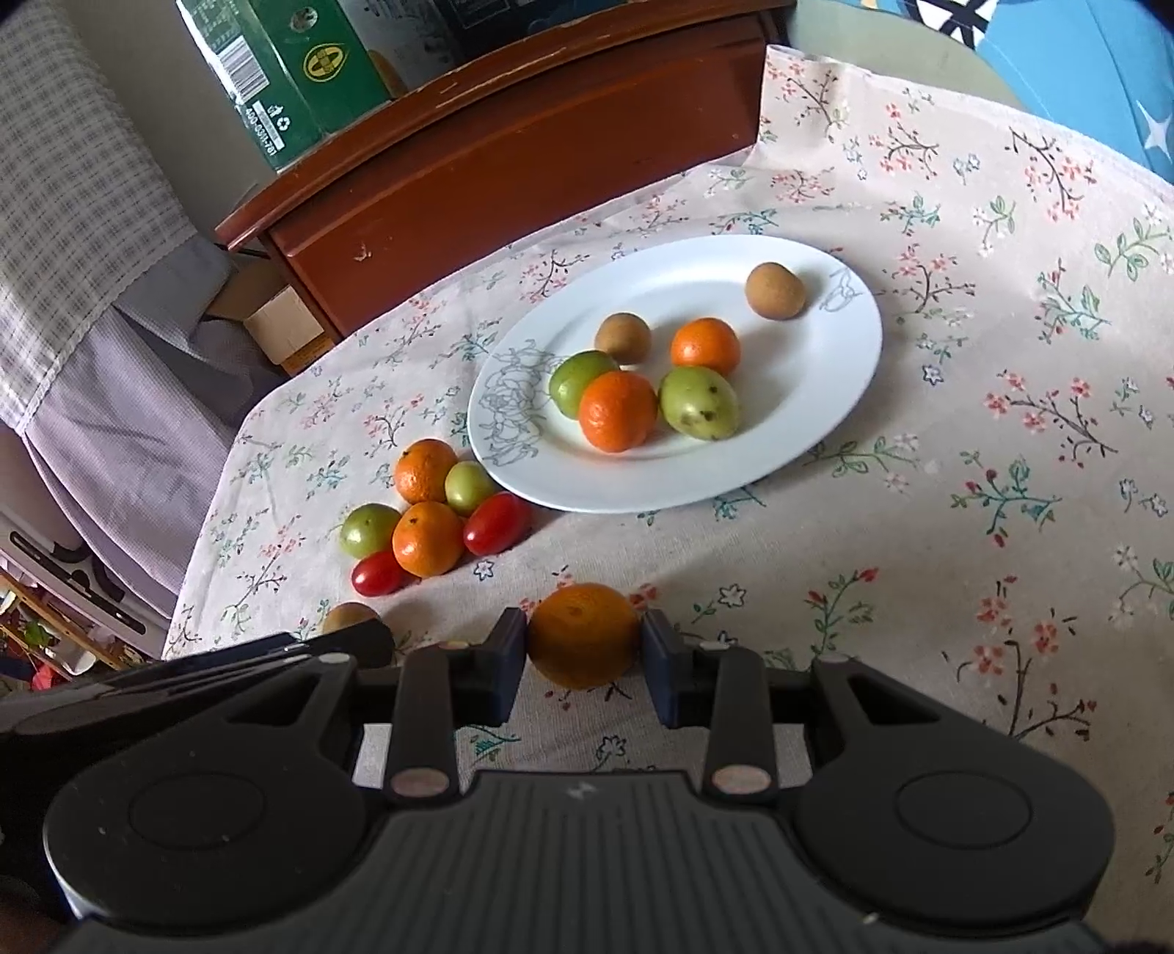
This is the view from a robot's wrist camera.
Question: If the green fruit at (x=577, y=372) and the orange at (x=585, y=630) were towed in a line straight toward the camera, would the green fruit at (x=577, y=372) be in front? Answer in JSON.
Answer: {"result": "no"}

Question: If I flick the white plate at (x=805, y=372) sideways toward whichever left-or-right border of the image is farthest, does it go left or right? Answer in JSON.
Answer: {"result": "left"}

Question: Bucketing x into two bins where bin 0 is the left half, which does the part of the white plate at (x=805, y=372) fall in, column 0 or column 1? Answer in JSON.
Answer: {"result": "column 1"}

